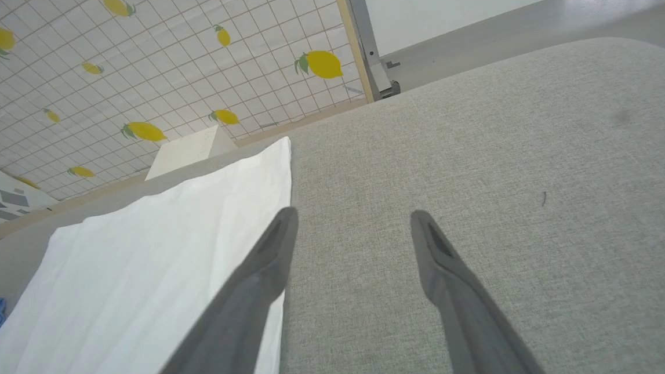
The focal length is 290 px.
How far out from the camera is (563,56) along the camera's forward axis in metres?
0.28

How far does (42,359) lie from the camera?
9.70 inches

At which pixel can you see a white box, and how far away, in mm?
(187, 151), 830 mm

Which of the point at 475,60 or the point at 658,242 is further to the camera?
the point at 475,60

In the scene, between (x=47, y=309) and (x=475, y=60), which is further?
(x=475, y=60)

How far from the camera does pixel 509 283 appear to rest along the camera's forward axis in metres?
0.16

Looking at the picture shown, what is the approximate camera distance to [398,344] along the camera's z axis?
162 millimetres

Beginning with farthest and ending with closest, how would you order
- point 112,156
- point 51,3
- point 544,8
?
point 112,156 > point 544,8 > point 51,3

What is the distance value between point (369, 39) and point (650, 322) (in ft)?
2.87

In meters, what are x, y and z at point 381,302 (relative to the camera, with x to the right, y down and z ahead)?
(0.031, 0.074, 0.179)

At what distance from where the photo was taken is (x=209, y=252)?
0.837ft

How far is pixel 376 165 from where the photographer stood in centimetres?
25.6

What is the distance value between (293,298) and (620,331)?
18.7 centimetres

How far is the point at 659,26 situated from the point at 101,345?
1320 mm

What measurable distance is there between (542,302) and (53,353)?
38.7 cm

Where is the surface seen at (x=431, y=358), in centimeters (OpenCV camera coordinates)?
(5.5, 9.5, 15.3)

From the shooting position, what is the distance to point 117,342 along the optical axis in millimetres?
229

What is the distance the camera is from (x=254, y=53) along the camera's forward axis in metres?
0.70

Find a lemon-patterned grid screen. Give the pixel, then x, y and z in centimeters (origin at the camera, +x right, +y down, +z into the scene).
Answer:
(146,52), at (-44.5, -32.2, 69.1)

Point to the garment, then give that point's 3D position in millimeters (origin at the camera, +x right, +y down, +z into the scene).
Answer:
(146, 261), at (-178, 72, 277)
